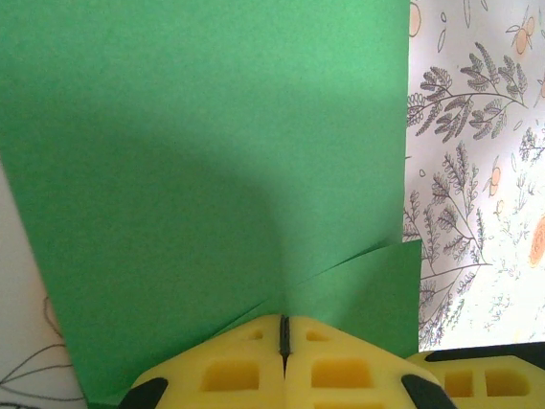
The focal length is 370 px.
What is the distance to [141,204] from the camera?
0.217 ft

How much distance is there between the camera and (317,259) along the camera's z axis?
99 mm

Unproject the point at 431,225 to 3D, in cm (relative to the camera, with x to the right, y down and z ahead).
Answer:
(6.0, 0.8, 13.9)

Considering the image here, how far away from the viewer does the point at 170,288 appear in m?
0.073

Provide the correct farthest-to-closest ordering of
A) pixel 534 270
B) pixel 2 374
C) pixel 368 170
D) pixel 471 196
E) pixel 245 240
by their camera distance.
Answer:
pixel 534 270 > pixel 471 196 > pixel 368 170 > pixel 245 240 > pixel 2 374

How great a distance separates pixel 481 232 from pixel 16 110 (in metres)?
0.182

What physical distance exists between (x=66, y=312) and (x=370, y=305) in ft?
0.283

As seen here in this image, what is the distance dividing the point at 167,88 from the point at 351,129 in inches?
2.03

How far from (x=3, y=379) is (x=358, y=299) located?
8.7 cm

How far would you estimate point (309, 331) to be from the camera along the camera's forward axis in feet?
0.268

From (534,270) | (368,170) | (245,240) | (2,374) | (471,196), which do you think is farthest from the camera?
(534,270)

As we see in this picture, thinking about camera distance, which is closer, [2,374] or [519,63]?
[2,374]

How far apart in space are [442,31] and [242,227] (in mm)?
95

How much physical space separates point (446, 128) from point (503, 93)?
0.167 ft

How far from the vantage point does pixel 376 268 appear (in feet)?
0.381

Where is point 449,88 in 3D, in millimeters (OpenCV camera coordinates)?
(62, -41, 128)

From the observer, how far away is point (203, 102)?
0.070 metres

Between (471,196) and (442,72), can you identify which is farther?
(471,196)

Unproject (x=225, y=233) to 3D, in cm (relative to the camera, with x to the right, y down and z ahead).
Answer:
(-1.0, 0.6, 7.9)

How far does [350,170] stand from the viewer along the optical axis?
3.95 inches

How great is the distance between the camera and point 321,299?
103 mm

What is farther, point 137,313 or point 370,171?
point 370,171

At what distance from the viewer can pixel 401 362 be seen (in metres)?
0.067
